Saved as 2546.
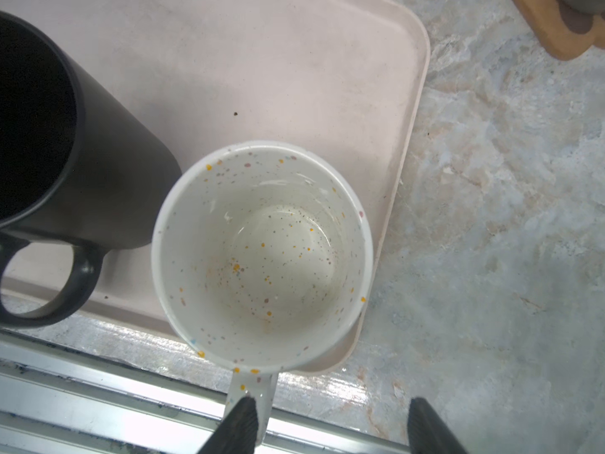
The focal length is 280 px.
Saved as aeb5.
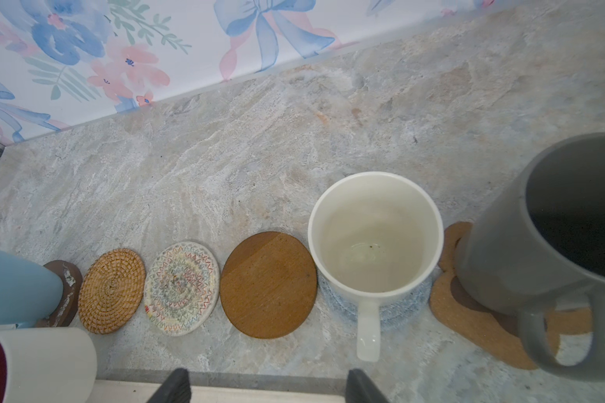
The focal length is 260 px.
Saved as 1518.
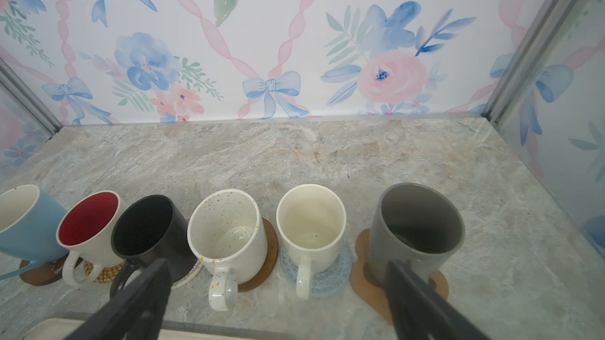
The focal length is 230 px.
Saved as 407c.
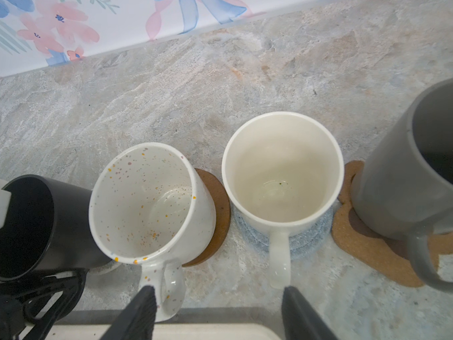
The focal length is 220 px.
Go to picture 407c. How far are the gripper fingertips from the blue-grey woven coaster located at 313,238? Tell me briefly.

Approximately 16.6 cm.

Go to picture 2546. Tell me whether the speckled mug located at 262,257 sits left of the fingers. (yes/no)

yes

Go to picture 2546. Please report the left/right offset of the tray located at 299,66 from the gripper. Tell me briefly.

Maybe 2.2 cm to the left.

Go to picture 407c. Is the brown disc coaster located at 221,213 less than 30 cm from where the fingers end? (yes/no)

yes

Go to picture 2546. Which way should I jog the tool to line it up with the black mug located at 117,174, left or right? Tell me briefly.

Should be left.

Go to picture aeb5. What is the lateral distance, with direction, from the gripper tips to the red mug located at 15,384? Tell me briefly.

19.0 cm to the left, roughly.

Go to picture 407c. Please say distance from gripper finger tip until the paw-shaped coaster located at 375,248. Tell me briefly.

19.3 cm, roughly.

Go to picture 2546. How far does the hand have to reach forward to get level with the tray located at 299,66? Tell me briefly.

19.3 cm forward.

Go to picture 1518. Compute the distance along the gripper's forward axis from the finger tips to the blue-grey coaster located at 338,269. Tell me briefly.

That'd be 14.6 cm.

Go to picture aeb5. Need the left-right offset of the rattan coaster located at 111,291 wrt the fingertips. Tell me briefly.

Roughly 20.3 cm to the left.

